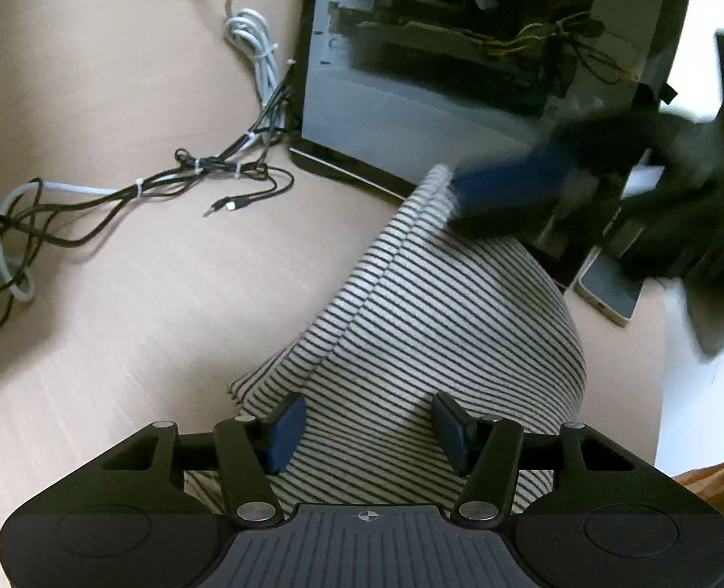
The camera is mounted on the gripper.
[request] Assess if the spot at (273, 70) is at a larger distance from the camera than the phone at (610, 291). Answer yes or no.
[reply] Yes.
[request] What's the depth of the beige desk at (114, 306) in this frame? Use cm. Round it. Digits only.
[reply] 24
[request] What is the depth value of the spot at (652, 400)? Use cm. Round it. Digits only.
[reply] 24
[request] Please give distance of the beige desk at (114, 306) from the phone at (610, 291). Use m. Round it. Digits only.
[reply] 0.46
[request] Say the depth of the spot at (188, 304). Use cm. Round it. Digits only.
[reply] 26
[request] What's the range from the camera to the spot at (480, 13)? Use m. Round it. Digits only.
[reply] 0.24
